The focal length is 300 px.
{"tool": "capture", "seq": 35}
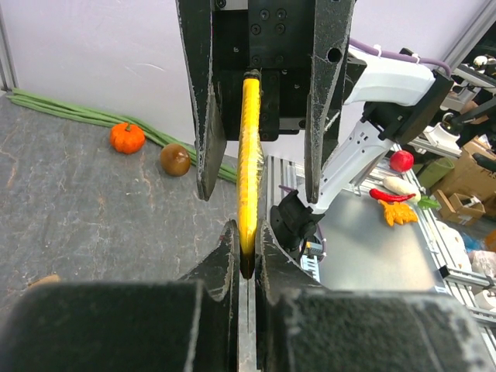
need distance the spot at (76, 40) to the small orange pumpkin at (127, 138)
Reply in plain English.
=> My estimate is 26.2 cm.
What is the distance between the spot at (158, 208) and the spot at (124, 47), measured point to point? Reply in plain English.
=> About 39.8 cm.
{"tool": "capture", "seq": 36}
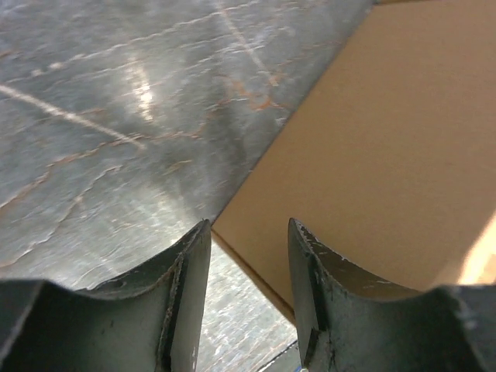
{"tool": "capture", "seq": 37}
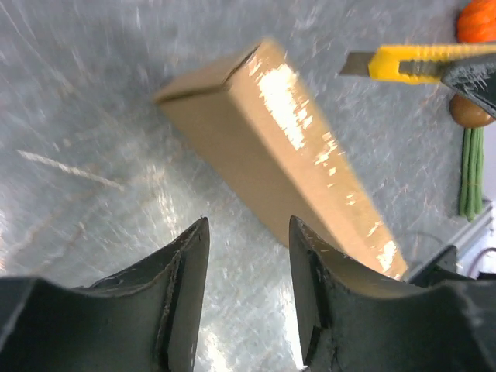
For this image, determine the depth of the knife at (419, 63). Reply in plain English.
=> About 17.7 cm from the camera.
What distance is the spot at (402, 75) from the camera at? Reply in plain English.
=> Its depth is about 18.7 cm.
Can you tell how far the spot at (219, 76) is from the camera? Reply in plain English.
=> Close to 14.6 cm.
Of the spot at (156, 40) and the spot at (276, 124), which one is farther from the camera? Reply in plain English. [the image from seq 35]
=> My answer is the spot at (156, 40).
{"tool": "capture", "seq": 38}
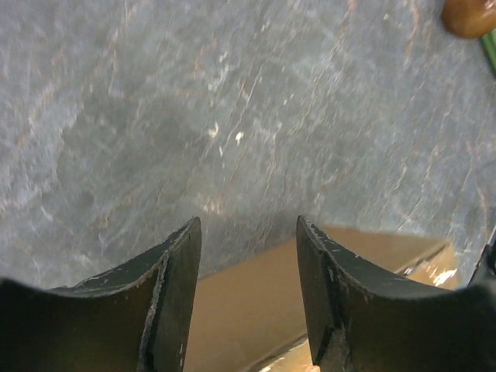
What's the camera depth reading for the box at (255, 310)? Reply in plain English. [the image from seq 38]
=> Looks like 18.2 cm.
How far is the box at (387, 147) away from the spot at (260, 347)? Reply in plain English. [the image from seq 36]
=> Estimated: 25.8 cm.
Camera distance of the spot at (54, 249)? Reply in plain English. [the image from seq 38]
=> 21.4 cm or so.
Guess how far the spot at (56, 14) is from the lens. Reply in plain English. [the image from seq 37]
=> The depth is 20.1 cm.
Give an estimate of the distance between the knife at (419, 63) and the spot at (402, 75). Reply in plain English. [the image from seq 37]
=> The distance is about 1.1 cm.
